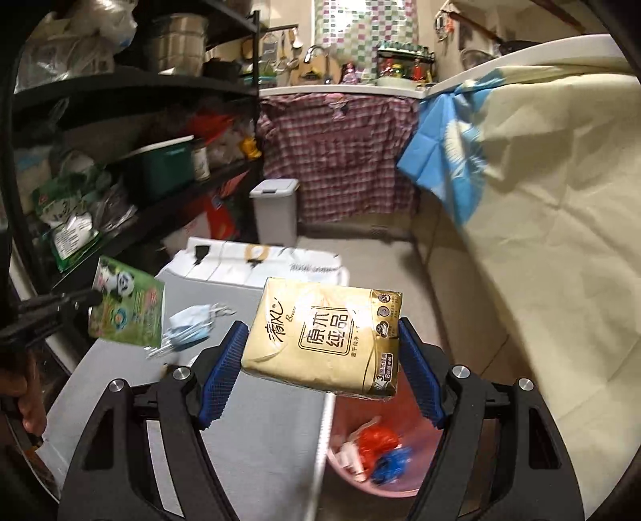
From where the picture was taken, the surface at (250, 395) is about 11.7 in away.
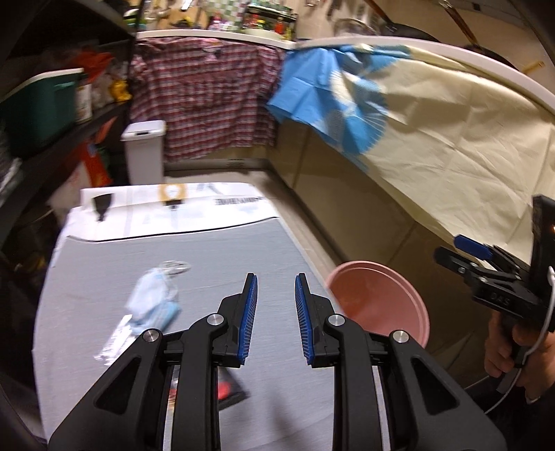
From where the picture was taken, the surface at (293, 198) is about 44.9 in away.
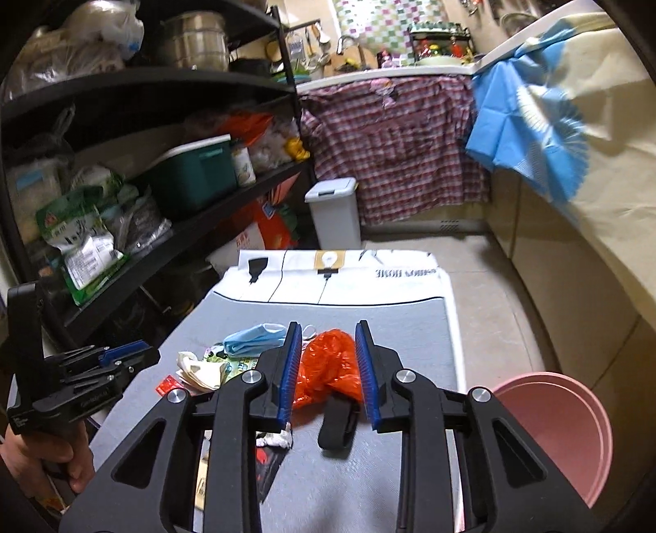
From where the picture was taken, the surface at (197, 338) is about 14.7 in away.
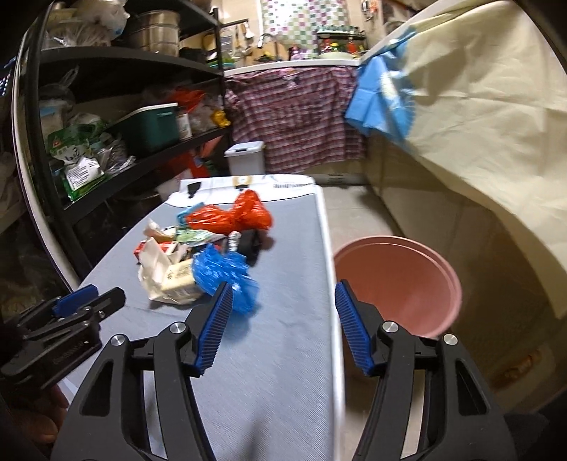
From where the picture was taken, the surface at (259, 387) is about 6.8 in away.
